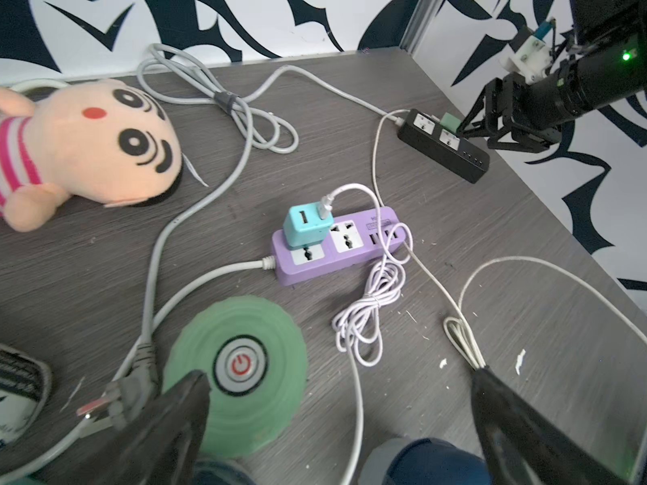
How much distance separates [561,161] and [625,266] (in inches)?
8.33

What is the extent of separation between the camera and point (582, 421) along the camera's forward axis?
0.318 m

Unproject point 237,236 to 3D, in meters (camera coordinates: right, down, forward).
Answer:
(-0.095, -0.007, 0.305)

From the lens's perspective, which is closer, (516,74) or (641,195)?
(516,74)

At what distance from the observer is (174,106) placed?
362mm

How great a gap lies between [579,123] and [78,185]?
705mm

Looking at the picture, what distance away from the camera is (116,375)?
0.224m

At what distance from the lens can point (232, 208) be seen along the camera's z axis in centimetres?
31.8

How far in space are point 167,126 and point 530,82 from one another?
1.427ft

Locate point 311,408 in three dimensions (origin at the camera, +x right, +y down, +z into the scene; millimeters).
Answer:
(-10, 141, 253)

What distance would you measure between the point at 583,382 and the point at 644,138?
0.367 m

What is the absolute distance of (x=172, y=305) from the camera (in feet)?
0.837

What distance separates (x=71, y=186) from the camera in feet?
0.729

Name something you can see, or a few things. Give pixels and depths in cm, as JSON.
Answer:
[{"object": "mint green cordless meat grinder", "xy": [236, 368], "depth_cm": 15.0}, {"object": "plush doll", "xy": [64, 150], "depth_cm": 21.0}, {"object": "teal adapter", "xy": [305, 227], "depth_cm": 24.6}]

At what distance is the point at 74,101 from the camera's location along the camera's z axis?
217 millimetres

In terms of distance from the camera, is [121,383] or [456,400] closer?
[121,383]

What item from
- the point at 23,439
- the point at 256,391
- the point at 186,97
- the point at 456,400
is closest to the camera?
the point at 256,391

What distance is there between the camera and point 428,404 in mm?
281
